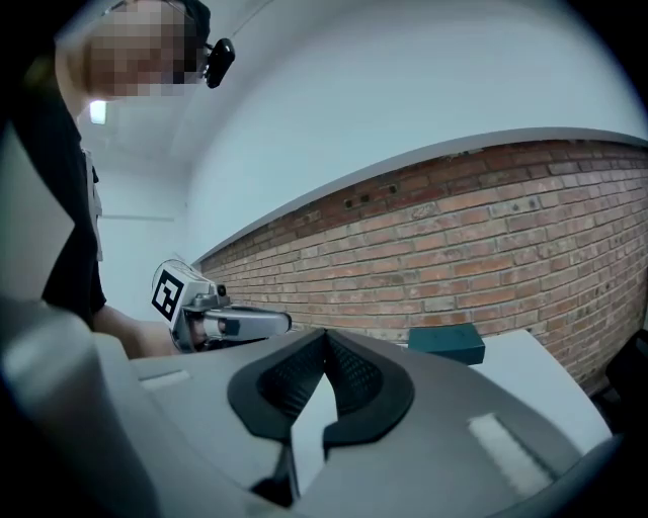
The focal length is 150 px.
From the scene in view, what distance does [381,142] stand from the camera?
428 mm

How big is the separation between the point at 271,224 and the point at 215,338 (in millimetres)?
854

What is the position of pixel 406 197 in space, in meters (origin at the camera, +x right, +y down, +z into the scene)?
(0.300, -0.222, 0.526)

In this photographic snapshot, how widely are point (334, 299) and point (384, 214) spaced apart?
1.444 feet

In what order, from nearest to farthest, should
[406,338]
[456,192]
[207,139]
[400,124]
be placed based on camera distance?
[400,124] < [456,192] < [406,338] < [207,139]

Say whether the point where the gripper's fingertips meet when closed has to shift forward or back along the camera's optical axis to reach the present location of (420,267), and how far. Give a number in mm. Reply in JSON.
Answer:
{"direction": "forward", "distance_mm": 408}

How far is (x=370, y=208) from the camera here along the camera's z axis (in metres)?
0.604

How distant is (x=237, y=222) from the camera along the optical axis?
90.3 centimetres

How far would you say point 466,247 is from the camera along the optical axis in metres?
0.425

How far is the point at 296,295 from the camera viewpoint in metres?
0.840

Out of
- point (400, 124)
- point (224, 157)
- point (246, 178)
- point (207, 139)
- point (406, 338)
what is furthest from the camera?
point (207, 139)

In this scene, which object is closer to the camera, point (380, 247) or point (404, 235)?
point (404, 235)

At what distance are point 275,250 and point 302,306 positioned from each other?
371 millimetres

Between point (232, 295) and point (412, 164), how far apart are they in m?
1.641

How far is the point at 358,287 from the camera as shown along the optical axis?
25.36 inches

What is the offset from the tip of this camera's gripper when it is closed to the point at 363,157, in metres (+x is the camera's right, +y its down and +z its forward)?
(0.131, -0.392, 0.358)

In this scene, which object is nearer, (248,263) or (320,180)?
(320,180)

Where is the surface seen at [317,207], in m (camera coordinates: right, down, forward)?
(-0.051, -0.240, 0.739)

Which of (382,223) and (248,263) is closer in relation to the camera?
(382,223)

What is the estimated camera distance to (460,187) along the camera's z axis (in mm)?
419

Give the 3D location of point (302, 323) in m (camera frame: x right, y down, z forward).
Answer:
(-0.146, 0.386, 0.828)

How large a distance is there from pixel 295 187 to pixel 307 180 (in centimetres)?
7.0

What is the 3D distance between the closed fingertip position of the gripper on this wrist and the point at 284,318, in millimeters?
87

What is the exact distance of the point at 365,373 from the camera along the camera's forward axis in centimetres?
6.6

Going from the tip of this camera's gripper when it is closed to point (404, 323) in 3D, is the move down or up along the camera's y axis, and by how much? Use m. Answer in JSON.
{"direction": "down", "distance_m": 0.215}

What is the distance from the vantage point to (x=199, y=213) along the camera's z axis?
1400mm

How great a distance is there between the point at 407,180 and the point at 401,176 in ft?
0.097
